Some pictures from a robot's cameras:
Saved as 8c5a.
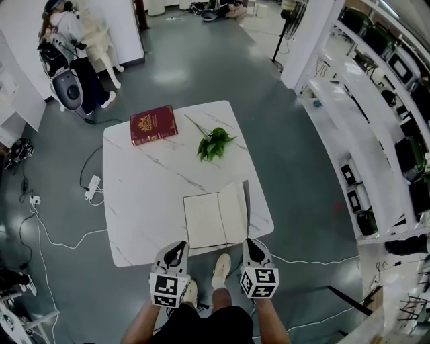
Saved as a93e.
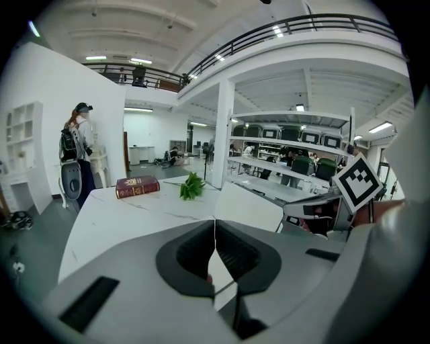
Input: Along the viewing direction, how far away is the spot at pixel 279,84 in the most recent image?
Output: 178.8 cm
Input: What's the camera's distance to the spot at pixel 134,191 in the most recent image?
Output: 42.3 cm
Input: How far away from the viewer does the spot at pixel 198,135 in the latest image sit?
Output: 531.9 cm
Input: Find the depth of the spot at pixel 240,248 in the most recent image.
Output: 6.7 cm
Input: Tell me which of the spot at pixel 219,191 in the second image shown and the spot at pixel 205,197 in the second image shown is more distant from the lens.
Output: The spot at pixel 219,191 in the second image shown
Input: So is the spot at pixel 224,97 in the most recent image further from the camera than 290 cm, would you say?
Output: Nope
